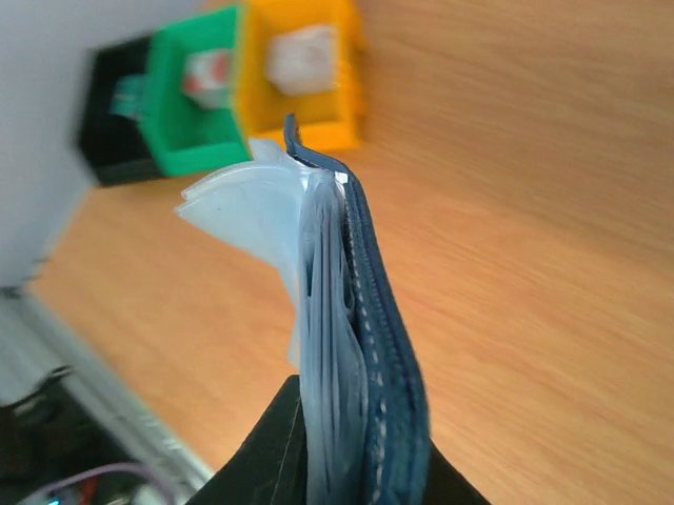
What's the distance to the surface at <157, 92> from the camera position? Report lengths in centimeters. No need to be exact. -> Around 48 cm.
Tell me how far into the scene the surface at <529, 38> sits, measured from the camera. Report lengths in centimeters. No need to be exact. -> 42 cm or so.
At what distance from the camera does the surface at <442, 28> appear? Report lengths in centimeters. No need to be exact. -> 46 cm or so.
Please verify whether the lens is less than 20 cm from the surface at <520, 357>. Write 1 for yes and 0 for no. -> 0
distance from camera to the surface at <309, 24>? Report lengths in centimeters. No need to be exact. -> 48 cm, roughly.
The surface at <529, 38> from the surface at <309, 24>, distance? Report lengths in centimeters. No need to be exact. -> Straight line: 24 cm.
